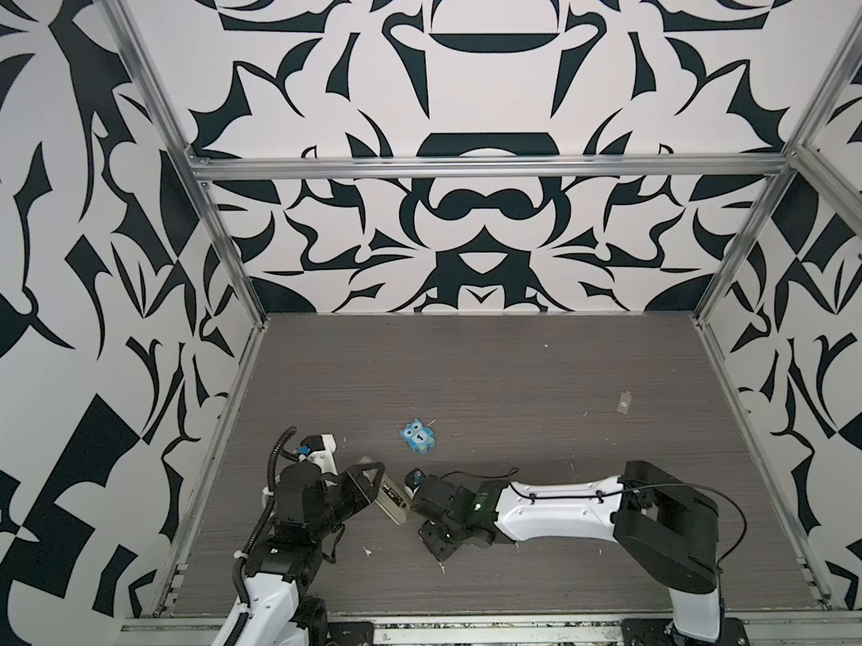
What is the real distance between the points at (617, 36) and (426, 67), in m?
0.325
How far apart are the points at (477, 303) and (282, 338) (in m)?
0.522
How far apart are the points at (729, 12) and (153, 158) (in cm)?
103.4
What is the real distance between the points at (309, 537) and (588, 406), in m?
0.662
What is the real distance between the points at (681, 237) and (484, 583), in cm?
87.7
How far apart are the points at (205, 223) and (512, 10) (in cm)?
73.8
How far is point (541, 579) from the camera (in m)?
0.825
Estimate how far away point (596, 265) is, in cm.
117.1
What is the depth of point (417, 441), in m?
0.977
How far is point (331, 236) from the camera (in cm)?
109.3
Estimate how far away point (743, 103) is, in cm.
87.1
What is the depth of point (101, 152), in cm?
73.2
